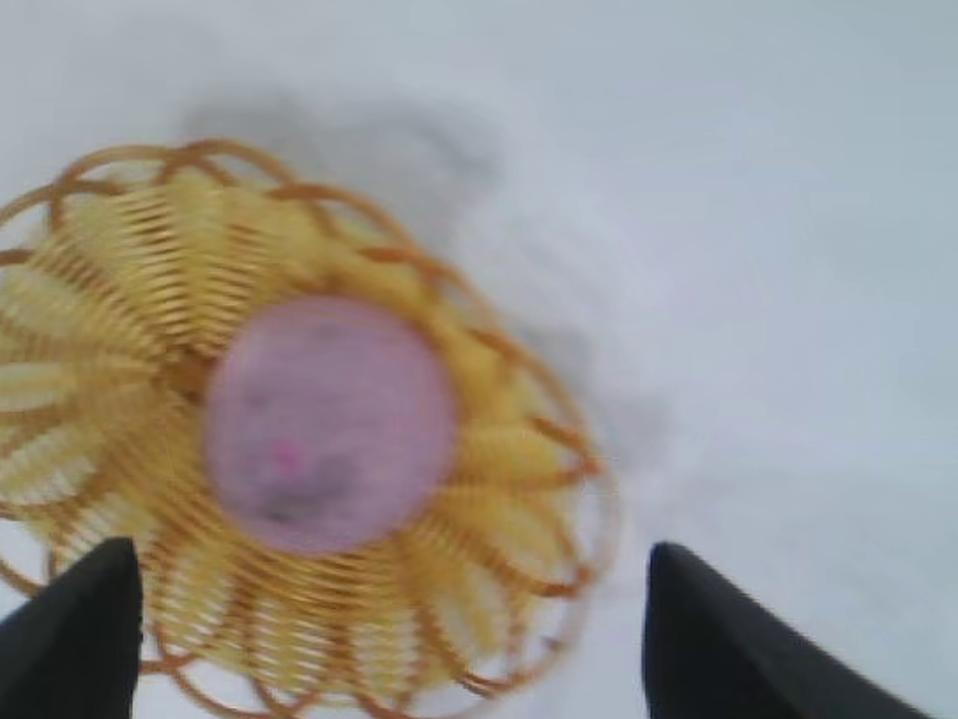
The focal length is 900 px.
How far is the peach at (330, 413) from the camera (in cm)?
25.0
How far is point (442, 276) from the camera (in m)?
0.261
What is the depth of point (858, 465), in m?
0.279
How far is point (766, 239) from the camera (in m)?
0.266
